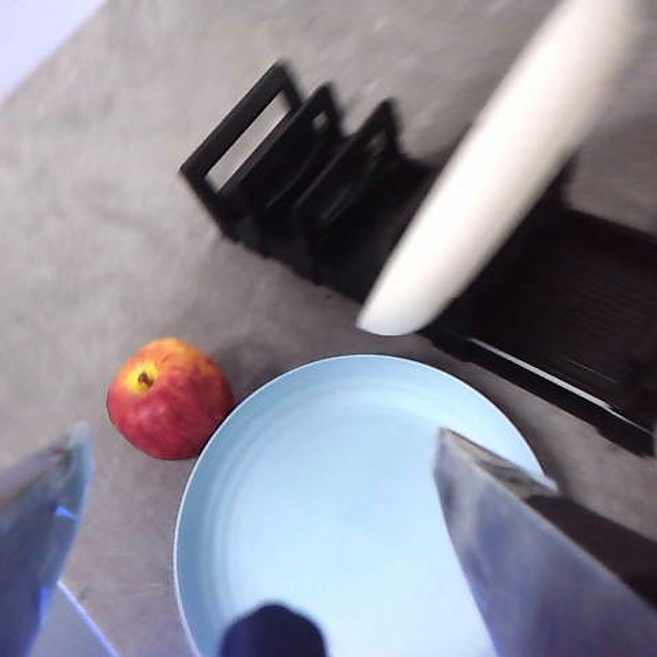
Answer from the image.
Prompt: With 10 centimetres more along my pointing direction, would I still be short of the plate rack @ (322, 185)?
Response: yes

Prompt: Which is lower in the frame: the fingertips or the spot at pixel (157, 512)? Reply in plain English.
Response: The spot at pixel (157, 512) is lower in the frame.

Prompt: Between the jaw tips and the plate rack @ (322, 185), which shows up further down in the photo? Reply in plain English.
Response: The jaw tips are further down in the photo.

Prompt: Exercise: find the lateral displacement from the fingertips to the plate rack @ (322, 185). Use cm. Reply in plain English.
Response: Taken left-right from the claw, the plate rack @ (322, 185) is located 3.7 centimetres right.

